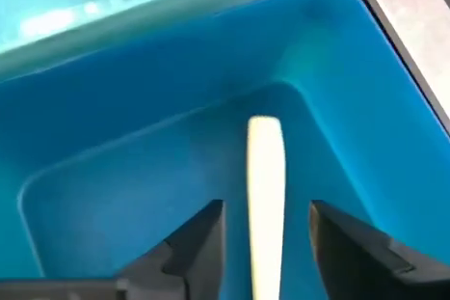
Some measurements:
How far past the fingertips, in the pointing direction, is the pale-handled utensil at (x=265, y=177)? roughly 3.7 cm
